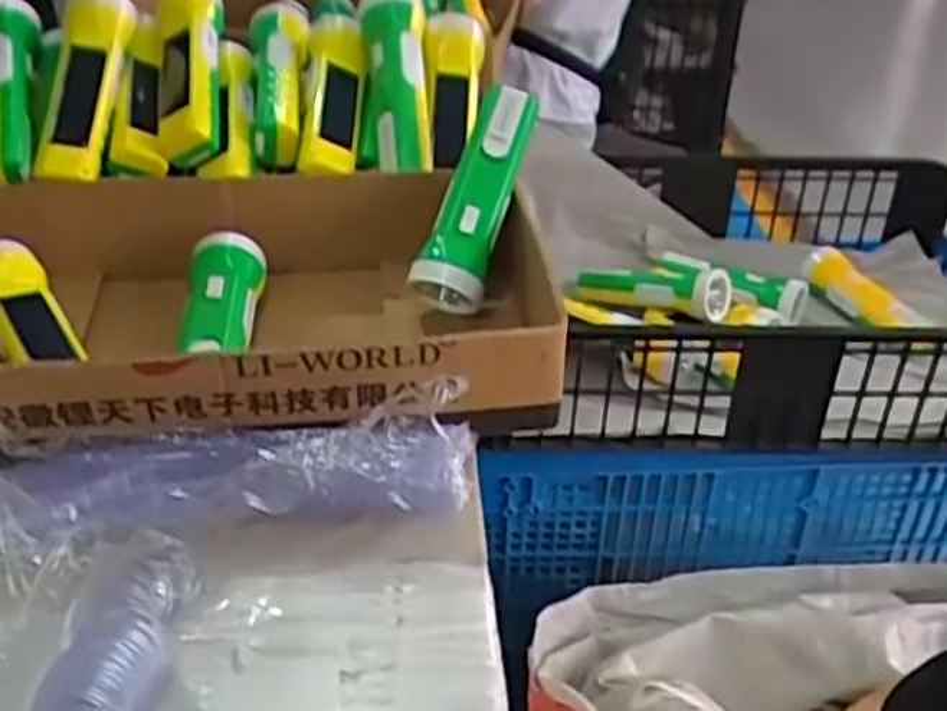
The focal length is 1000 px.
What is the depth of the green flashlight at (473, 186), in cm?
67.9
